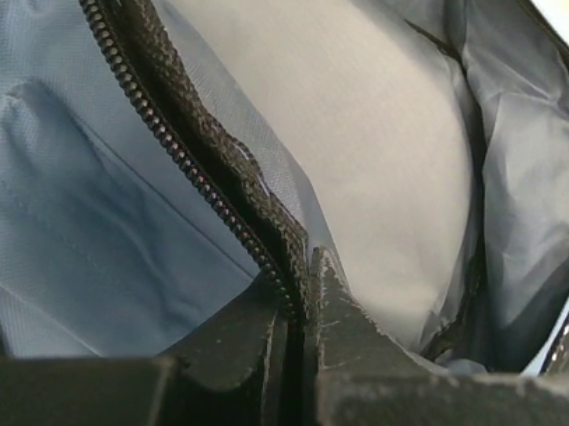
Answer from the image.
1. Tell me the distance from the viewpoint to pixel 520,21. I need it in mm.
roughly 236 millimeters
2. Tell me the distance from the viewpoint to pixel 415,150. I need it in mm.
roughly 270 millimeters
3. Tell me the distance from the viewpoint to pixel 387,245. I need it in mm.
roughly 270 millimeters
